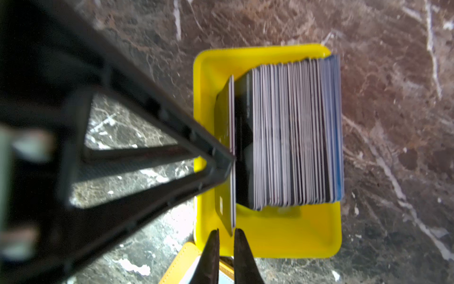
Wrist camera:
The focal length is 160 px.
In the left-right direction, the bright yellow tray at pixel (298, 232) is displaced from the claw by 5.6 cm to the right.
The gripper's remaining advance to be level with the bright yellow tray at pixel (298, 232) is 1.7 cm.
